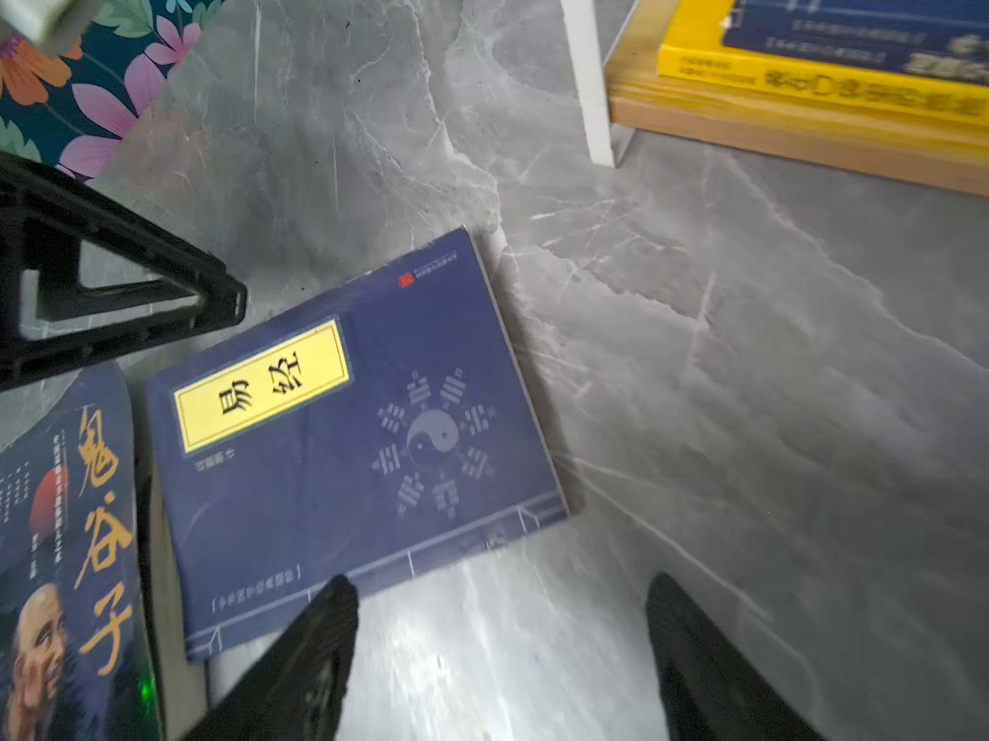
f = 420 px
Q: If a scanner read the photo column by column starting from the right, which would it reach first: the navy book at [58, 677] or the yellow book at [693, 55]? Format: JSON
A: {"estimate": "the yellow book"}
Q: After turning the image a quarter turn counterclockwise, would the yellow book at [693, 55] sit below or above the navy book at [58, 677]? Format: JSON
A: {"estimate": "above"}
